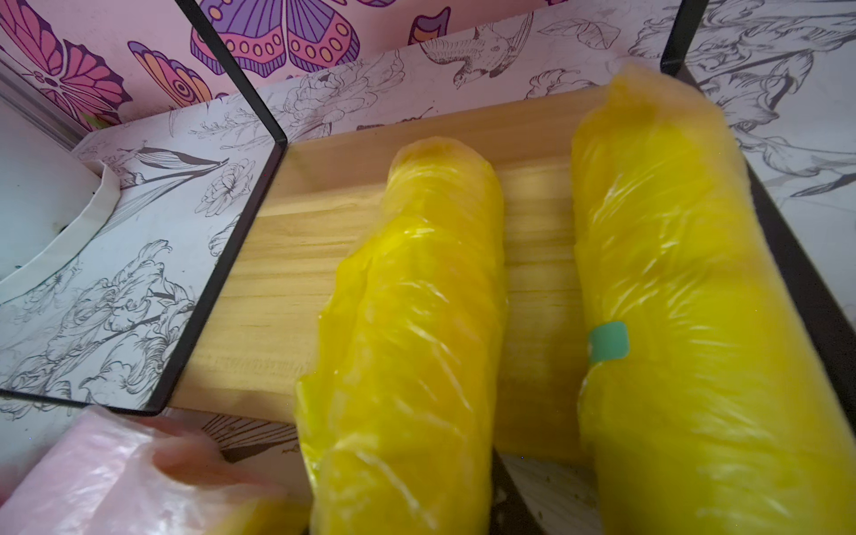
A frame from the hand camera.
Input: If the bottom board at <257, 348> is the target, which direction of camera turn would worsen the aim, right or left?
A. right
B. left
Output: A
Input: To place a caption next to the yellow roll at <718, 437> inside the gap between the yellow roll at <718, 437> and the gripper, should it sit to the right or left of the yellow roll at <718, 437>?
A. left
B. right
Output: A
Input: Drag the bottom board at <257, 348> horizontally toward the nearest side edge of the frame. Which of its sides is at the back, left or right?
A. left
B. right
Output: B
